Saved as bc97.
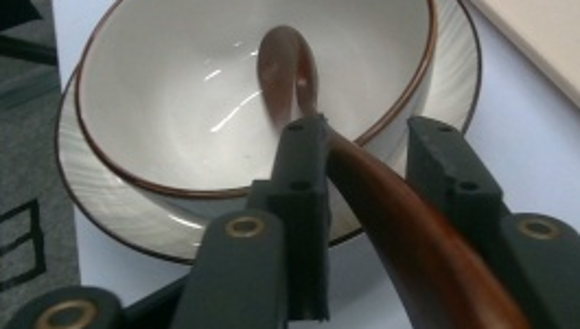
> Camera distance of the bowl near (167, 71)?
About 7.7 inches
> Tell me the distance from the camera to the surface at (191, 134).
About 7.8 inches
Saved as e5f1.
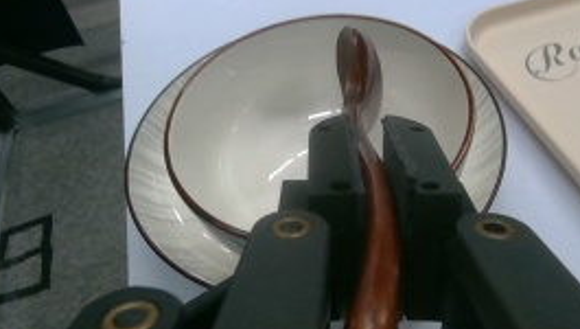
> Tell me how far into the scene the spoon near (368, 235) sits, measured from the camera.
About 3.4 inches
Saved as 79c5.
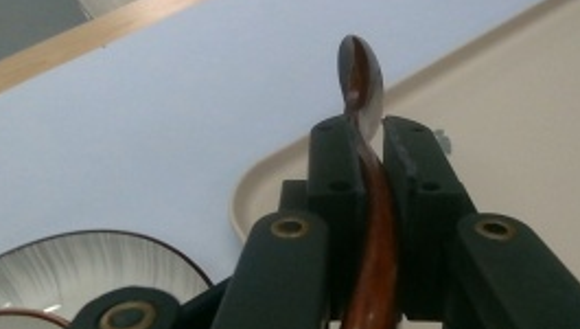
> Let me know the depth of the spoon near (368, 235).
About 3.4 inches
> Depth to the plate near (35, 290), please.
About 9.6 inches
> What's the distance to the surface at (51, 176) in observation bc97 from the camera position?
About 46.3 inches
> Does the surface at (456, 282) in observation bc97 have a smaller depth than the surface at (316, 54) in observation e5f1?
Yes
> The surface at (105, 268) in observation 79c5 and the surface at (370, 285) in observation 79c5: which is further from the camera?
The surface at (105, 268) in observation 79c5
